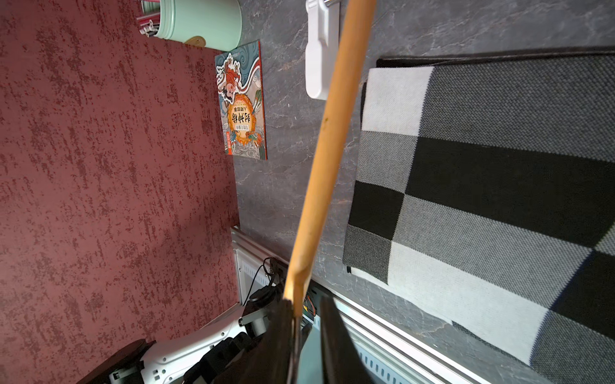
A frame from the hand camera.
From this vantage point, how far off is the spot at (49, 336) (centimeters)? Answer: About 44.6 cm.
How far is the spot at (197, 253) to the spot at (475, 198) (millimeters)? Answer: About 675 mm.
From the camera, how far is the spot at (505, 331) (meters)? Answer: About 0.256 m.
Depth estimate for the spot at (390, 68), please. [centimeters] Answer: About 27.2 cm.
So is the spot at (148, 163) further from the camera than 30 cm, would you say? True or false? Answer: True.
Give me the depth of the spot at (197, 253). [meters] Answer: About 0.647 m.
